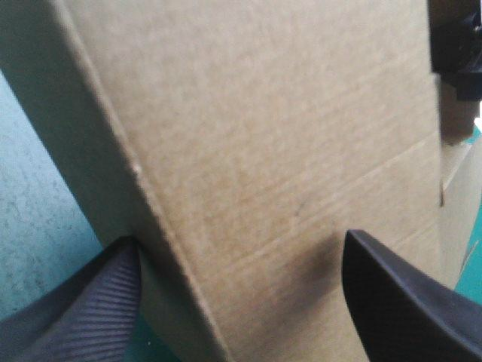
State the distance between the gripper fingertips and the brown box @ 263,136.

approx. 44 mm

